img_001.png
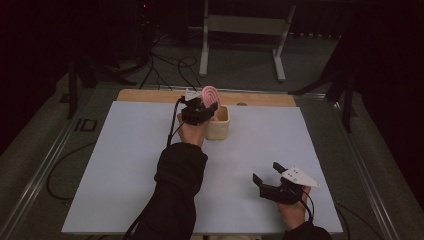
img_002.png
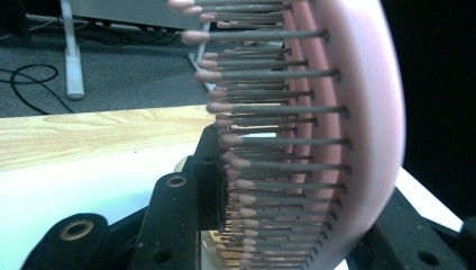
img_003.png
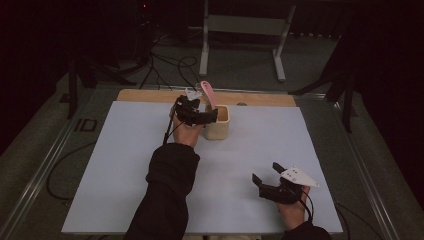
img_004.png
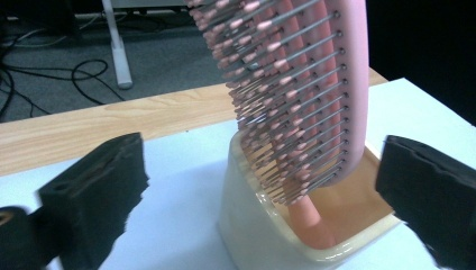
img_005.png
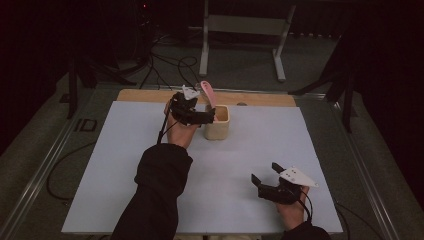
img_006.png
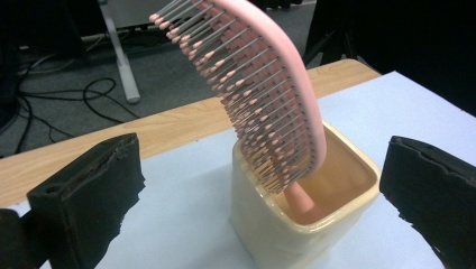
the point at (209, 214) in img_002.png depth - 80 millimeters.
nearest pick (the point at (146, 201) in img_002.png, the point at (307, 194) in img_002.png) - The point at (307, 194) in img_002.png.
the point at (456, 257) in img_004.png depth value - 66 millimeters.
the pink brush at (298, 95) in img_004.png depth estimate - 73 millimeters.
